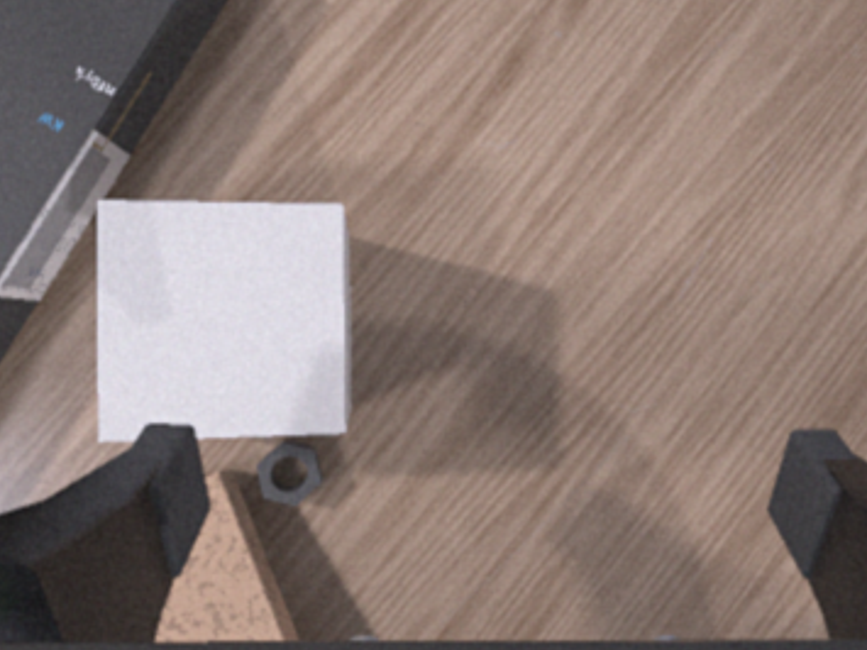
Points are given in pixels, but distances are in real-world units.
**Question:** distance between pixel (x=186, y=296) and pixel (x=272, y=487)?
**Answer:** about 6.8 centimetres

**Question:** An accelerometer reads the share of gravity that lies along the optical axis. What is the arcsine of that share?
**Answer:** about 85°

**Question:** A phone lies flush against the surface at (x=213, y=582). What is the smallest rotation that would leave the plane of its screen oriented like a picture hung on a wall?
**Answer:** about 81°

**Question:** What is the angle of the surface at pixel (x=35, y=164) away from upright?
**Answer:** about 90°

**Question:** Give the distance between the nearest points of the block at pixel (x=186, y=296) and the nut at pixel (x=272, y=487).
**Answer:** about 0.8 centimetres

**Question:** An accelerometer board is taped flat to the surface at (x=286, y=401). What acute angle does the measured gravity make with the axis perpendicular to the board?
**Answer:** about 0°

